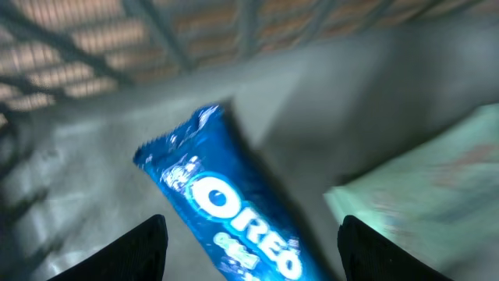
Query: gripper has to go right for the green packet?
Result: Yes
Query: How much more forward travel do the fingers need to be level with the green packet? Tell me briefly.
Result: 2.2 inches along the approach axis.
